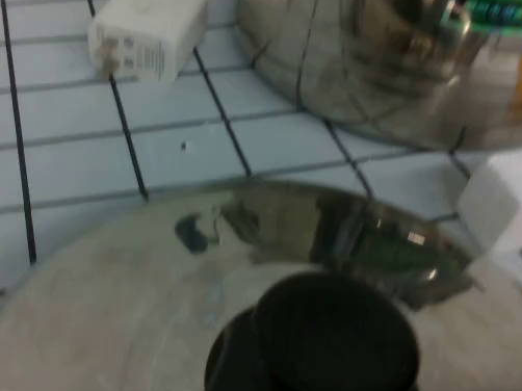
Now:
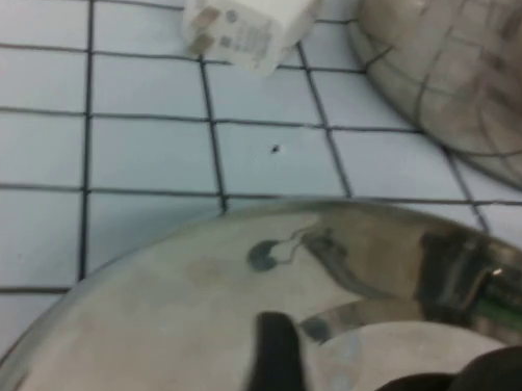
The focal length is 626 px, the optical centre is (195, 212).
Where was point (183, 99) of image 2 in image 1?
[100, 115]
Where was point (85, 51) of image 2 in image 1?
[9, 90]
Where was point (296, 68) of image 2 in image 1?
[196, 72]
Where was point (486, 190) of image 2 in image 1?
[361, 149]
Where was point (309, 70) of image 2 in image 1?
[206, 72]
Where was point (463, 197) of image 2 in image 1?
[343, 158]
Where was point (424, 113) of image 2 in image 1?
[304, 94]
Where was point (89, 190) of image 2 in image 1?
[30, 206]
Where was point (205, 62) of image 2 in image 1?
[115, 82]
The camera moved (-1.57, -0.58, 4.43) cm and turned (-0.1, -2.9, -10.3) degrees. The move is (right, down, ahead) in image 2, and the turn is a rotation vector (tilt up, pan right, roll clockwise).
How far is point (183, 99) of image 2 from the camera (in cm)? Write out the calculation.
Same point in image 1: (100, 115)
Lens distortion: small
Without the rotation = (100, 115) rotated by (0.1, 2.9, 10.3) degrees = (151, 102)
Parallax in x = 151 - 183 = -32 px
Pixels from centre = 151 - 195 = -44 px
Depth = (focal length · move right - pixels from centre · move ahead) / parallax = (626 · (-1.57) - (-44) · 4.43) / (-32) = (-982.82 - (-194.92)) / (-32) = -787.9 / (-32) = 24.6 cm
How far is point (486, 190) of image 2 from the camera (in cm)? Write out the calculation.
Same point in image 1: (361, 149)
Lens distortion: small
Without the rotation = (361, 149) rotated by (0.1, 2.9, 10.3) degrees = (404, 181)
Parallax in x = 404 - 486 = -82 px
Pixels from centre = 404 - 195 = 209 px
Depth = (focal length · move right - pixels from centre · move ahead) / parallax = (626 · (-1.57) - 209 · 4.43) / (-82) = (-982.82 - 925.87) / (-82) = -1908.69 / (-82) = 23.3 cm
